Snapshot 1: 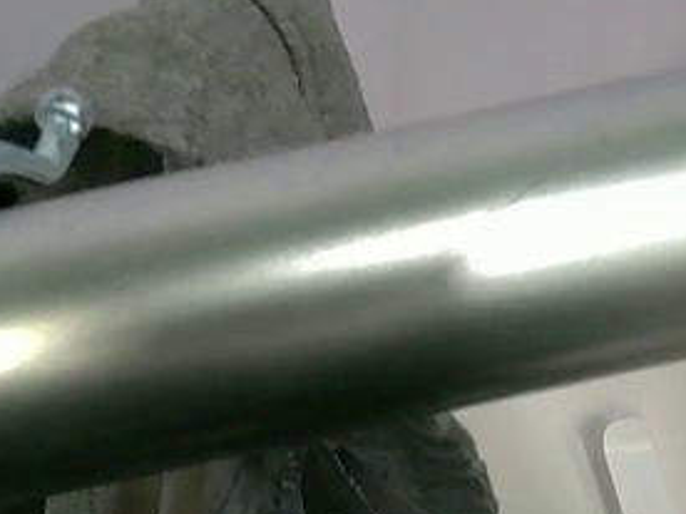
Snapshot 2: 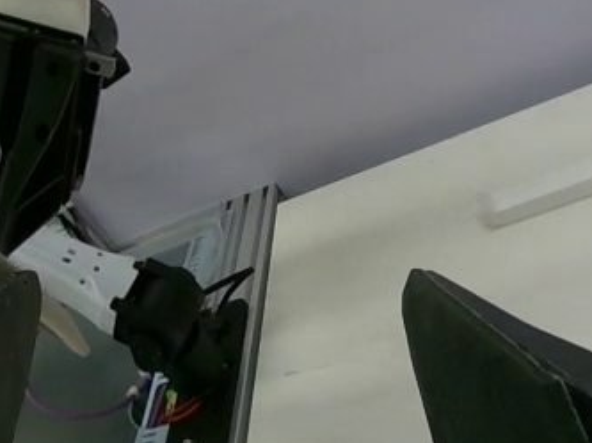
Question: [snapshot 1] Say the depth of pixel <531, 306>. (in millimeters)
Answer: roughly 76mm

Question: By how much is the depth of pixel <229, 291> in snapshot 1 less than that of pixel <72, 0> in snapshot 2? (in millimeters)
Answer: 258mm

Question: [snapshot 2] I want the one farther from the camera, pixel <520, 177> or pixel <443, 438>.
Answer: pixel <520, 177>

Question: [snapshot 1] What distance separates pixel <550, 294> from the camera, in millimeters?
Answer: roughly 76mm

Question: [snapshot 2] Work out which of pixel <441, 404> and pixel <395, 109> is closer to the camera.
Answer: pixel <441, 404>

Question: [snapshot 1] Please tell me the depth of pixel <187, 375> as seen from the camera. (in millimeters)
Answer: roughly 72mm

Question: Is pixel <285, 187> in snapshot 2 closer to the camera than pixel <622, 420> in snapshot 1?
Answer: no

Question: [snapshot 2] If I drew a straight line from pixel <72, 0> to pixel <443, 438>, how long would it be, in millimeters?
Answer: roughly 286mm

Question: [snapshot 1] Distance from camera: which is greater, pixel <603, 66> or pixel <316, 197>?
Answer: pixel <603, 66>

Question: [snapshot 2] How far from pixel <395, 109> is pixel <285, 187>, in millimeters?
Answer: roughly 191mm

